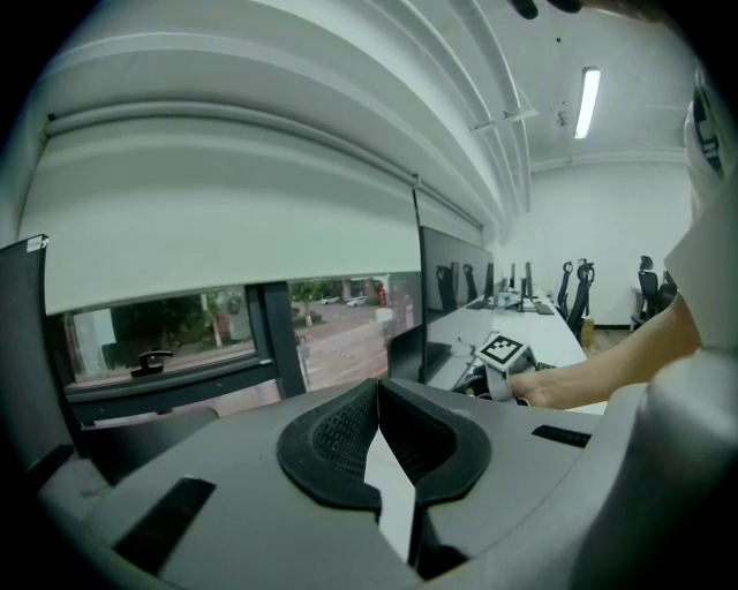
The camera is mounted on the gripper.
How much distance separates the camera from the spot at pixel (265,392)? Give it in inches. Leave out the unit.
21.0

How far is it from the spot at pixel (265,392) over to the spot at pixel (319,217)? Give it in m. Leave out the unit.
0.677

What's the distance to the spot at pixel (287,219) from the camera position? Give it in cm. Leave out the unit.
51.2

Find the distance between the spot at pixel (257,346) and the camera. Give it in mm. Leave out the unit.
499

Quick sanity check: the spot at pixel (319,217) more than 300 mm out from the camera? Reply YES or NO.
YES

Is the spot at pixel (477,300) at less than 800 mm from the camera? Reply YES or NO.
YES

